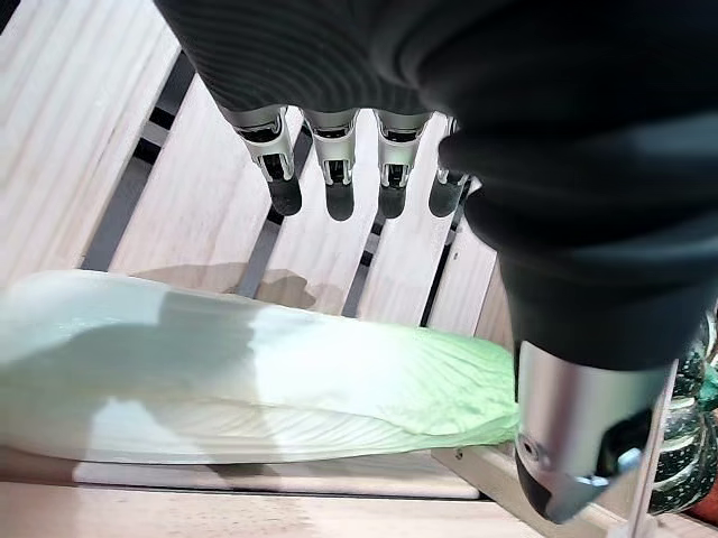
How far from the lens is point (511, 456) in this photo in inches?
9.37

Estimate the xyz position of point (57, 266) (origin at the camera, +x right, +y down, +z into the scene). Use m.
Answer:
(-0.140, -0.011, 0.160)

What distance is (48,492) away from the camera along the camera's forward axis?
9.3cm

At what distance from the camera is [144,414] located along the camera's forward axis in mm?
110

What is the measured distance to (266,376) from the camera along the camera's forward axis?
0.136 metres

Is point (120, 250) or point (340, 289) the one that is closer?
point (120, 250)

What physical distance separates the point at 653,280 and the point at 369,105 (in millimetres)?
71

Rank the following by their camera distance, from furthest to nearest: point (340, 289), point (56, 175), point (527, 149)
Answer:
point (340, 289) → point (56, 175) → point (527, 149)

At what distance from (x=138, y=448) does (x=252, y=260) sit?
0.385ft

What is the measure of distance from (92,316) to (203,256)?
0.087 metres

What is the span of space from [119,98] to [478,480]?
0.288 m

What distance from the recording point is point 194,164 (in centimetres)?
18.8

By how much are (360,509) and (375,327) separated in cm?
8.5

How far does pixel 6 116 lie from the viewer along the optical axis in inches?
5.82

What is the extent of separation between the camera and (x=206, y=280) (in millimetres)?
193

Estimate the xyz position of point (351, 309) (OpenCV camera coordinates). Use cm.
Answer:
(-1.0, 1.3, 24.3)

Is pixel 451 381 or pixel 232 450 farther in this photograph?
pixel 451 381

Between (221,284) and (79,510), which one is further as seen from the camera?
(221,284)

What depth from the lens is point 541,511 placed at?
0.070m

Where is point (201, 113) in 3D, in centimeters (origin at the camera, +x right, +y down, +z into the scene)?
(-8.8, -9.5, 18.9)

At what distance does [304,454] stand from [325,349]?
0.044 m

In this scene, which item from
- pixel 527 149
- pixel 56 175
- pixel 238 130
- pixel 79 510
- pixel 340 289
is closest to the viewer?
pixel 527 149

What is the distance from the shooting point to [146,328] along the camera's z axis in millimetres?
117
